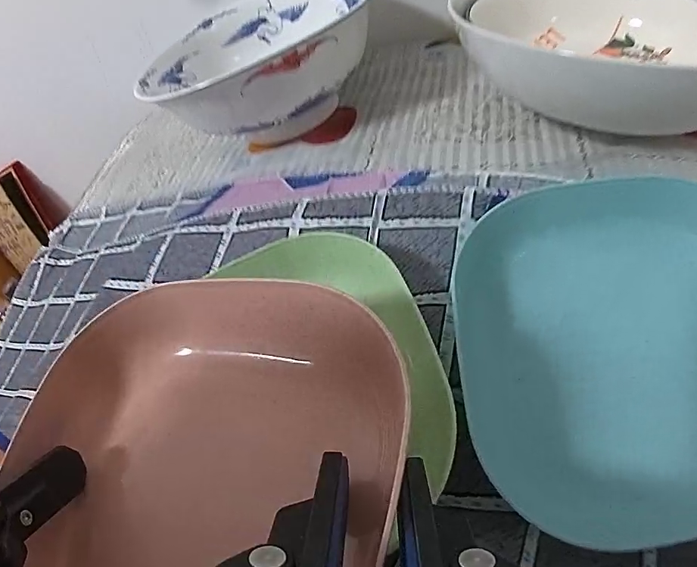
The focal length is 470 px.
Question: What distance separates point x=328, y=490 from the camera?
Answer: Roughly 9.5 cm.

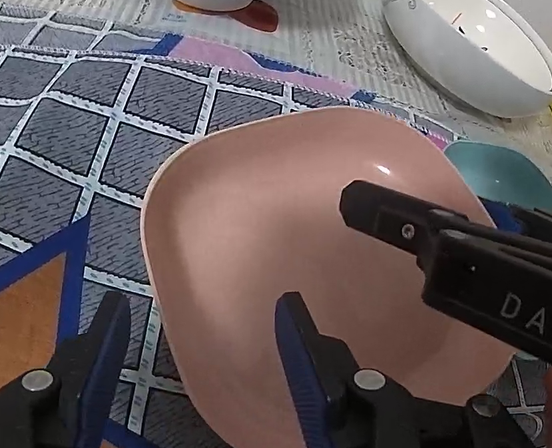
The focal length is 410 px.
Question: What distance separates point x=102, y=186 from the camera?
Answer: Roughly 17.3 cm.

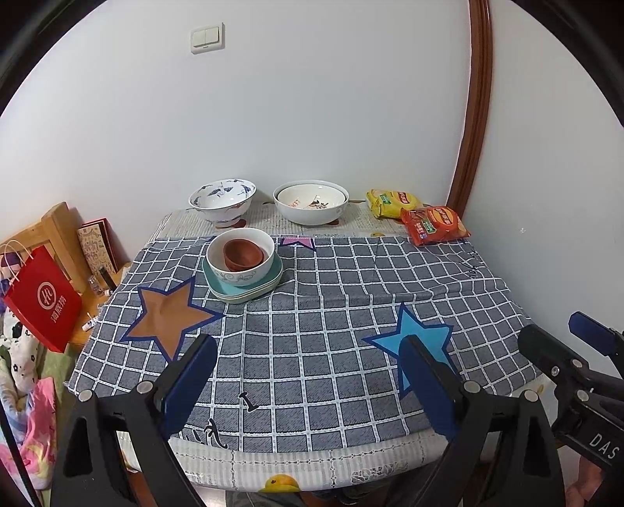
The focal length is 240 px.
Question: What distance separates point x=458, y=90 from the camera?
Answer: Roughly 48.9 cm.

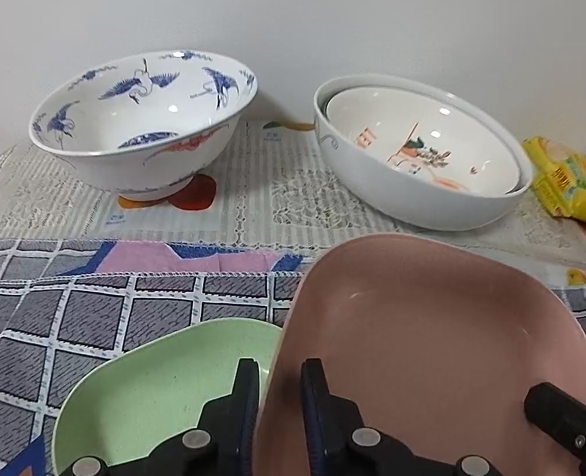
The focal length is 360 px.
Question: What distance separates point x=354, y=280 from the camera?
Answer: Roughly 15.3 cm.

